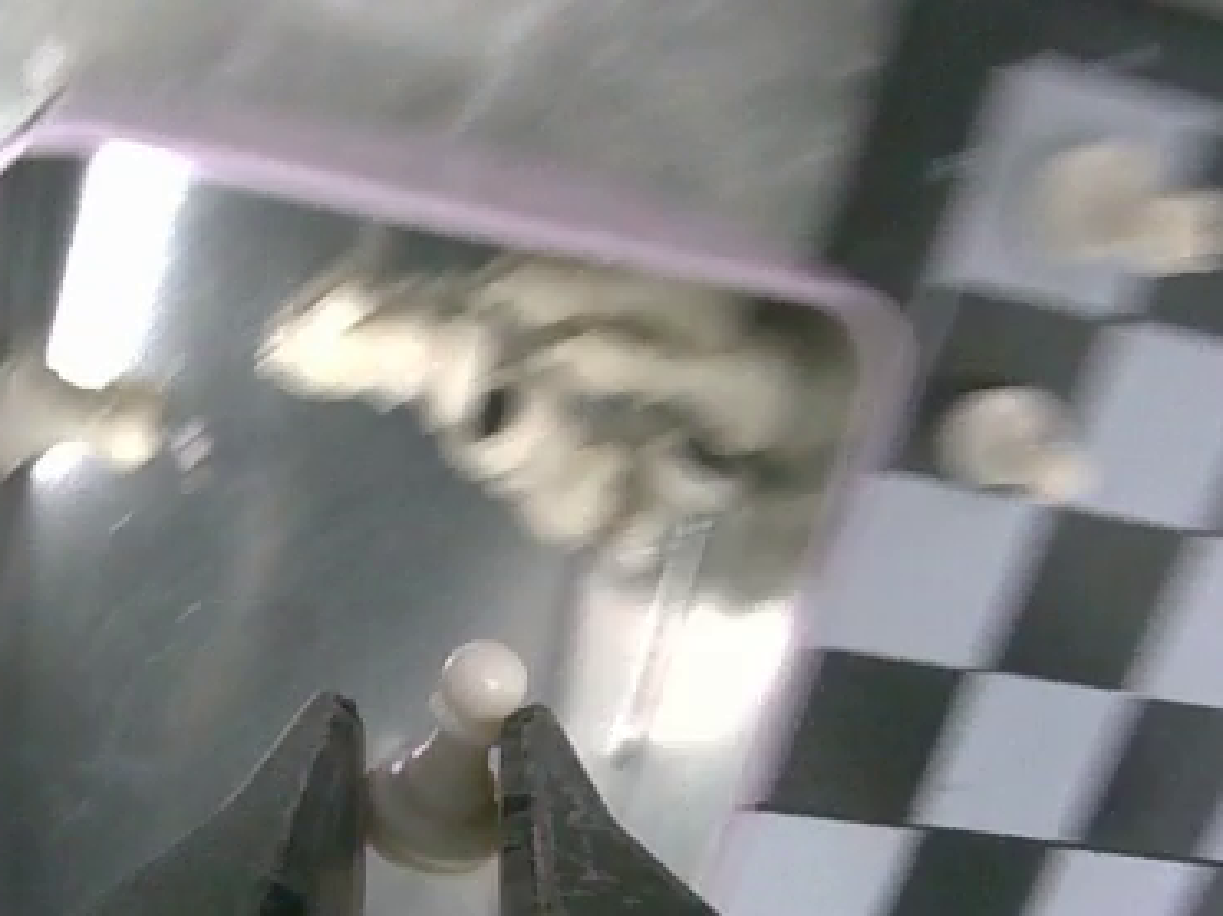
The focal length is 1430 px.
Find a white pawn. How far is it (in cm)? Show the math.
Location: (430, 792)
Endpoints: (423, 868), (462, 648)
Span in the image = √((462 − 423)² + (868 − 648)²) = 223 px
Physical span ≈ 2.2 cm
Distance from the camera = focal length × physical span / span in the image = 1430 × 2.2 / 223 = 14.1 cm
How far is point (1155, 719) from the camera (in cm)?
25.7
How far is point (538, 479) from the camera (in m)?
0.218
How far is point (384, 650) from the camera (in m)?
0.241
